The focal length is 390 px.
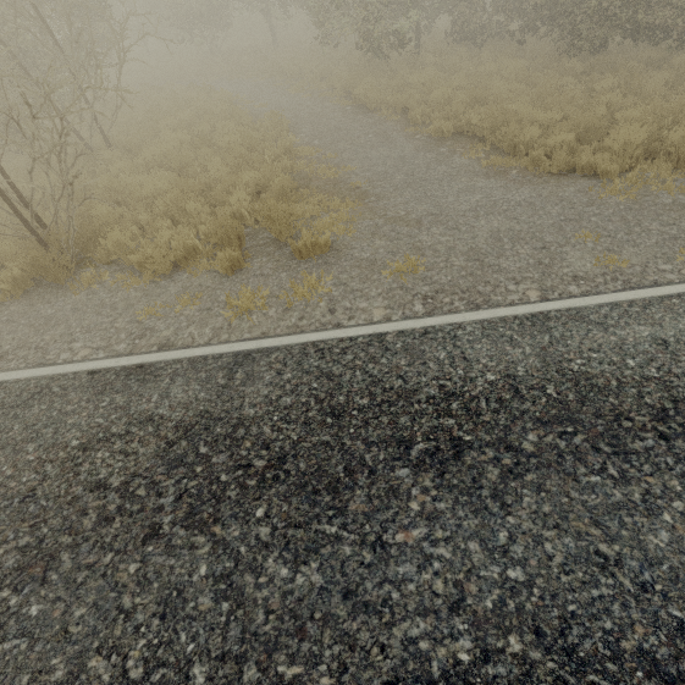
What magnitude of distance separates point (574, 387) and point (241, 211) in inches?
266

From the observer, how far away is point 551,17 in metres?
13.6

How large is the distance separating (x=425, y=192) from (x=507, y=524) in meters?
6.86

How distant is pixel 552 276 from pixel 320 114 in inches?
458

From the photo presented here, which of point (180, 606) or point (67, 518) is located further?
point (67, 518)

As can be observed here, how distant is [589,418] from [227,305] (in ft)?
14.9

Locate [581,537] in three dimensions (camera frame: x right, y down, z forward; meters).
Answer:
(1.66, 1.35, 2.64)

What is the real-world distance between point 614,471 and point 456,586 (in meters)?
1.53

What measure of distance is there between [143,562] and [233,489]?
784mm

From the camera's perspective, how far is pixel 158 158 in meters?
10.8

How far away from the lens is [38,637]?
9.02ft

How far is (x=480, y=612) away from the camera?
244cm

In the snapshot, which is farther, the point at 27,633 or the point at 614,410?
the point at 614,410

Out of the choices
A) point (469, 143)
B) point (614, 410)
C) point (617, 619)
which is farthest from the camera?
point (469, 143)

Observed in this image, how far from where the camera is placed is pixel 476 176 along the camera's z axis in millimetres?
8236

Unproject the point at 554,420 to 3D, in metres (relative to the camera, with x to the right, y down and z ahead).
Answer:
(1.86, 0.68, 3.34)

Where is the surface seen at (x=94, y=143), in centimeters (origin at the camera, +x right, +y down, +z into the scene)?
(-824, -666, 1339)

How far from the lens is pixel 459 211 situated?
22.4 feet

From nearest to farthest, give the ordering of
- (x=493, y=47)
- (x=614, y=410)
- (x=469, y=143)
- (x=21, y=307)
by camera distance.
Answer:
(x=614, y=410) < (x=21, y=307) < (x=469, y=143) < (x=493, y=47)

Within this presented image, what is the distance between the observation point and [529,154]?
806cm

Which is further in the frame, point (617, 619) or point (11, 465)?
point (11, 465)

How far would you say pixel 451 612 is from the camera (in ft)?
8.08

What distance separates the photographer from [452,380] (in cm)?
387
